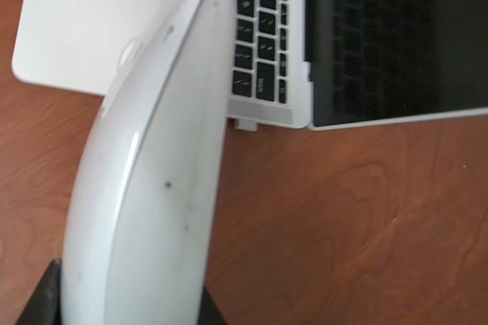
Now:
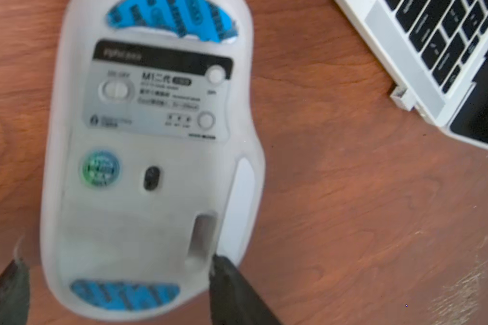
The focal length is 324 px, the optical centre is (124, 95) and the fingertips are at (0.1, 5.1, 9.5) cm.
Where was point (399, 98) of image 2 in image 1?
[238, 127]
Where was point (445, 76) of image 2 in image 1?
[273, 92]
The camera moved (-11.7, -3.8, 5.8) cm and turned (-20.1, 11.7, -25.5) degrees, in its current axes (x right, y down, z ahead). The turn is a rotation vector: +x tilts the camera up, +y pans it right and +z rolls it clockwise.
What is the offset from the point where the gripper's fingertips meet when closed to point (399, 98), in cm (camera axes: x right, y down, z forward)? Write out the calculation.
Same point in image 1: (238, 127)
Lens distortion: small
With the camera's turn undone = (238, 127) rotated by (20.1, -11.7, 25.5) degrees = (171, 47)
Disparity in x = 171 - 399 = -228 px
Pixels from centre = 171 - 124 = 47 px
Depth = (focal length · move right - pixels from centre · move ahead) / disparity = (324 · (-11.7) - 47 · 5.8) / (-228) = (-3790.8 - 272.6) / (-228) = -4063.4 / (-228) = 17.8 cm
Right of the camera = (x - centre x) · depth / focal length = (399 - 124) · 17.8 / 324 = 15.1 cm
Down from the camera = (y - centre y) · depth / focal length = (98 - 95) · 17.8 / 324 = 0.2 cm
From the fingertips = (right, down, depth) - fingertips = (15.1, 0.2, 17.8) - (0.1, 5.1, 9.5) = (15.0, -4.9, 8.3) cm
Between the fingers? no
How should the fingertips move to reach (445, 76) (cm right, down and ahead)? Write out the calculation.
Same point in image 1: (273, 92)
Lens distortion: small
With the camera's turn undone = (273, 92) rotated by (20.1, -11.7, 25.5) degrees = (216, 31)
Disparity in x = 216 - 445 = -229 px
Pixels from centre = 216 - 124 = 92 px
Depth = (focal length · move right - pixels from centre · move ahead) / disparity = (324 · (-11.7) - 92 · 5.8) / (-229) = (-3790.8 - 533.6) / (-229) = -4324.4 / (-229) = 18.9 cm
Right of the camera = (x - centre x) · depth / focal length = (445 - 124) · 18.9 / 324 = 18.7 cm
Down from the camera = (y - centre y) · depth / focal length = (76 - 95) · 18.9 / 324 = -1.1 cm
From the fingertips = (right, down, depth) - fingertips = (18.7, -1.1, 18.9) - (0.1, 5.1, 9.5) = (18.6, -6.2, 9.4) cm
Between the fingers? no
